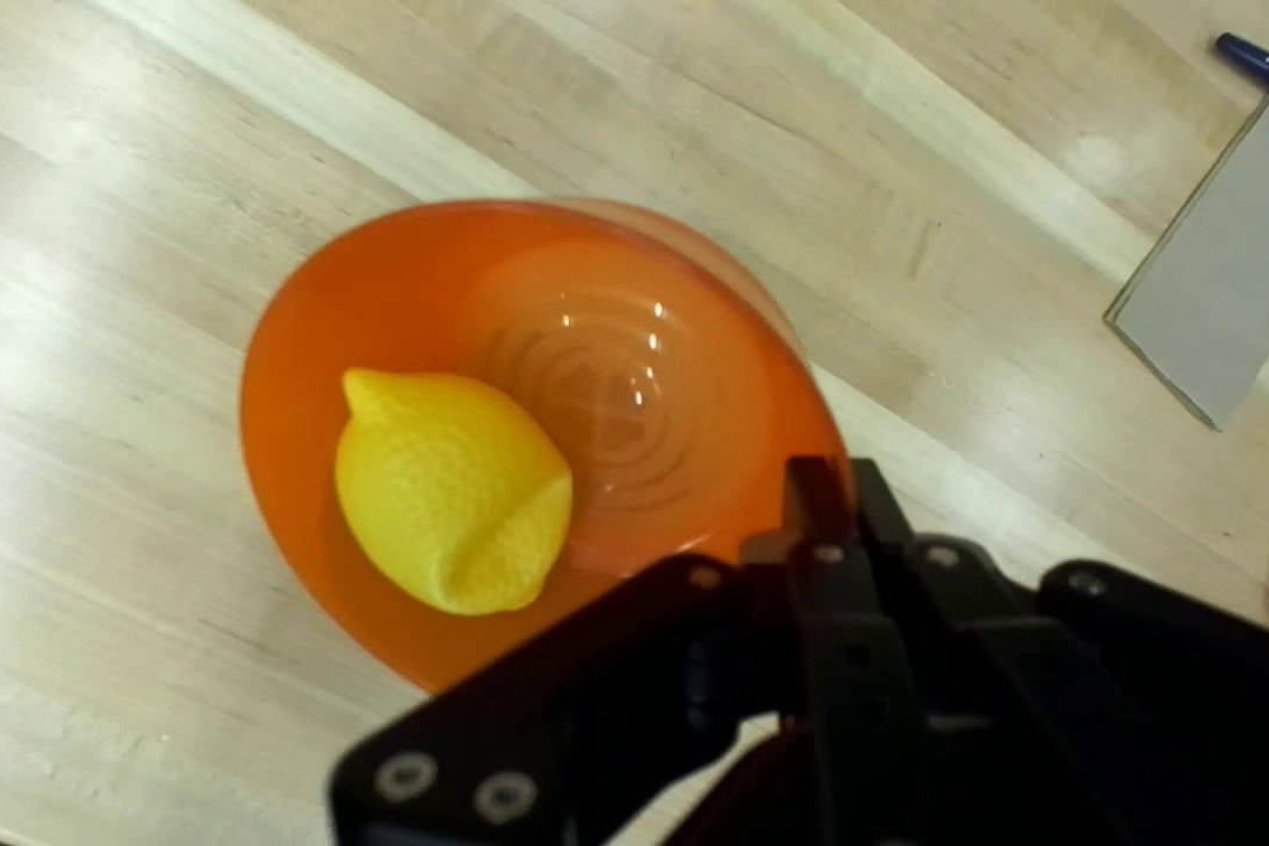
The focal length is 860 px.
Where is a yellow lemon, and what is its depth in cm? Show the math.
Position in the image: (454, 495)
Opposite edges: (442, 611), (463, 377)
Apparent size = sqrt((463 - 442)^2 + (611 - 377)^2) = 235 px
Physical size ≈ 4.9 cm
Distance = focal length * physical size / apparent size = 860 * 4.9 / 235 = 17.9 cm
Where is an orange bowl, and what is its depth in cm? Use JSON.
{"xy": [623, 435], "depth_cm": 20.1}
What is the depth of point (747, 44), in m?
0.34
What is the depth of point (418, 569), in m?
0.17
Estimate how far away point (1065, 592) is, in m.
0.12
